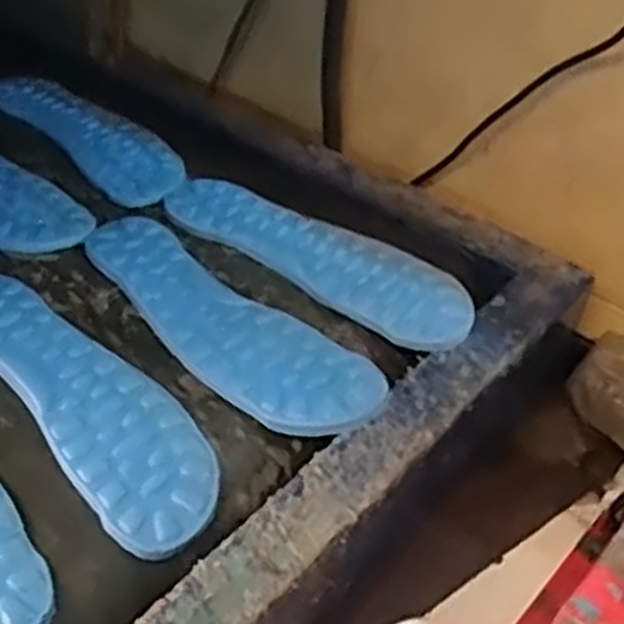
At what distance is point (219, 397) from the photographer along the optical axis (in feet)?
1.871

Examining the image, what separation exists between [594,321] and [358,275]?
19.8 centimetres

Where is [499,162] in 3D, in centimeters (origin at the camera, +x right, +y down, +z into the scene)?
(13.9, -11.4, 72.0)

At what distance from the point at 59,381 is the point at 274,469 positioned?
14.8cm

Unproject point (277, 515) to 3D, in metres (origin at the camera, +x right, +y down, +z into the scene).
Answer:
(-0.020, 0.113, 0.495)

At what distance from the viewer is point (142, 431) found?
528mm

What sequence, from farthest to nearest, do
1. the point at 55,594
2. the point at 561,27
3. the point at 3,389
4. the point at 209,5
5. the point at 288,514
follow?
the point at 209,5 > the point at 561,27 > the point at 3,389 > the point at 288,514 > the point at 55,594

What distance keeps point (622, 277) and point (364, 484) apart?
30.2 centimetres

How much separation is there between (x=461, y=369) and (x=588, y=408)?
0.126 metres

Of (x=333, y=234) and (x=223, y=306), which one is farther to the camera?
(x=333, y=234)

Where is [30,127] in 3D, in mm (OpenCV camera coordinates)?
(-265, -174, 813)

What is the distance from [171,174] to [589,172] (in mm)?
320

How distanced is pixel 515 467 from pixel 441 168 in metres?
0.244

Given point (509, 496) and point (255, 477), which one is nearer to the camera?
point (255, 477)

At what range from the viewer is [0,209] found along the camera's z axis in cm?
67.8

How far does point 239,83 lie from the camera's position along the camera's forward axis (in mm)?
851

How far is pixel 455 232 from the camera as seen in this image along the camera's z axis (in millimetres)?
716

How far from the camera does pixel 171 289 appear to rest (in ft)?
2.057

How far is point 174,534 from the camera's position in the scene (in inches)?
18.99

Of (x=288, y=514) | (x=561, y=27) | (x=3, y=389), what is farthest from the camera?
(x=561, y=27)

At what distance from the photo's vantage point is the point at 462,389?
587 millimetres

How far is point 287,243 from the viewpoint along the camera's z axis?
0.687 metres

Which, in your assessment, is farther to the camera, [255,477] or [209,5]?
[209,5]
